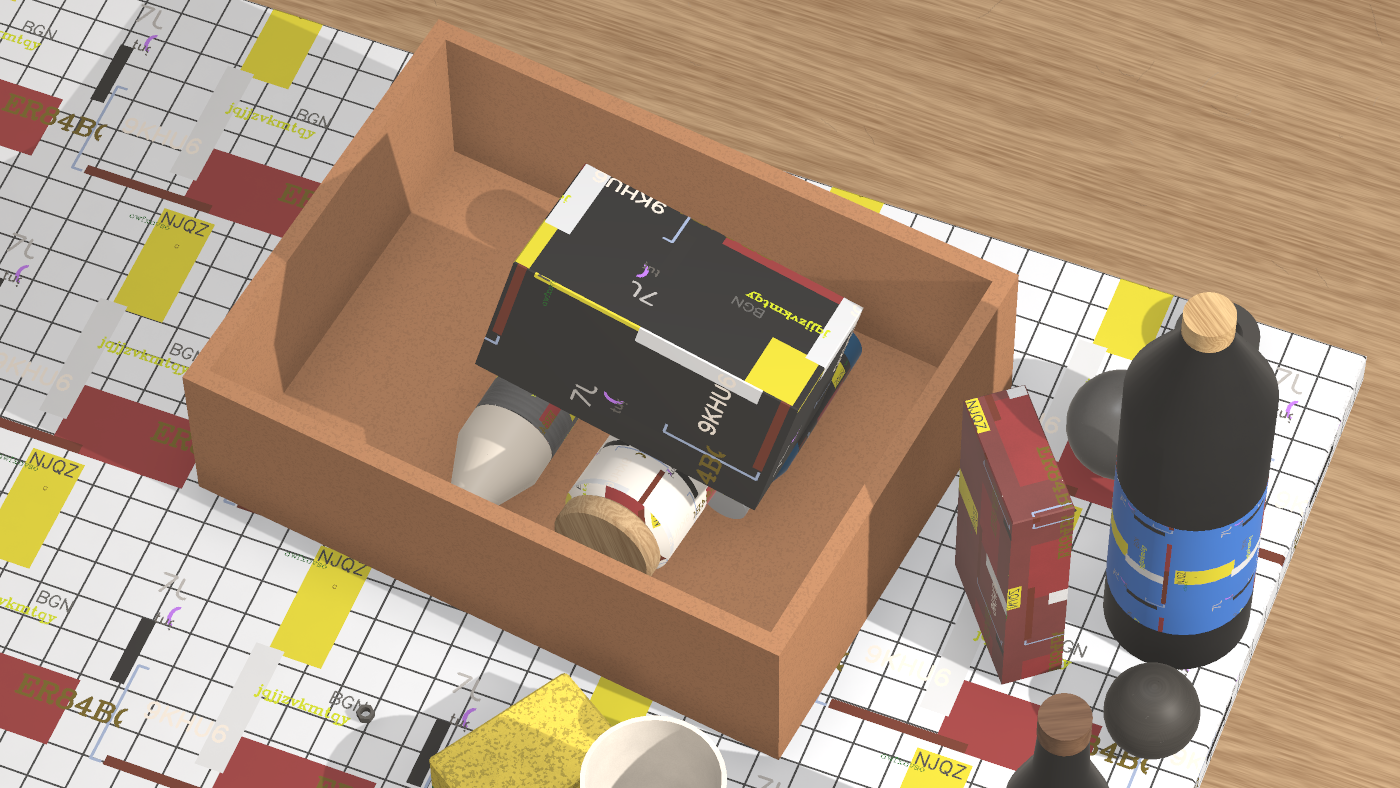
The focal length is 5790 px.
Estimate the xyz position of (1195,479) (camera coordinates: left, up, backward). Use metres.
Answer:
(-0.279, -0.048, -3.260)

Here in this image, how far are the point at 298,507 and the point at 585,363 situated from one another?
0.736 ft

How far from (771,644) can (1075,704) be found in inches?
8.86

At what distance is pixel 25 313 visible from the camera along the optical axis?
3.584 m

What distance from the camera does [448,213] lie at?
3618 millimetres

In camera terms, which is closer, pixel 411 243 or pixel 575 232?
pixel 575 232

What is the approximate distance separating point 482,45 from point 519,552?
35.4 cm

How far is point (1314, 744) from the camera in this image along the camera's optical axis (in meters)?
4.358

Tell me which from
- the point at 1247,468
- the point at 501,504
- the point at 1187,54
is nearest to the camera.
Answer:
the point at 1247,468

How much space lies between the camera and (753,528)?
348.9 centimetres

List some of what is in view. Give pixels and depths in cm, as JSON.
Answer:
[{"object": "nut", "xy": [365, 709], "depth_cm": 342.3}, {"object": "bottle", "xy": [1190, 489], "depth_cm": 326.9}]

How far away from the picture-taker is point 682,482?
340.0 centimetres

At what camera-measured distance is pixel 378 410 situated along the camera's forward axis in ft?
11.608

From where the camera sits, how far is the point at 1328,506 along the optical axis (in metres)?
4.474

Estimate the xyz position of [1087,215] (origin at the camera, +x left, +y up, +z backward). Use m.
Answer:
(-0.310, 0.143, -4.627)

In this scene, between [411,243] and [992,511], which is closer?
[992,511]

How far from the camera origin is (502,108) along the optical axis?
357.5 cm

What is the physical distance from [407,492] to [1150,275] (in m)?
1.332
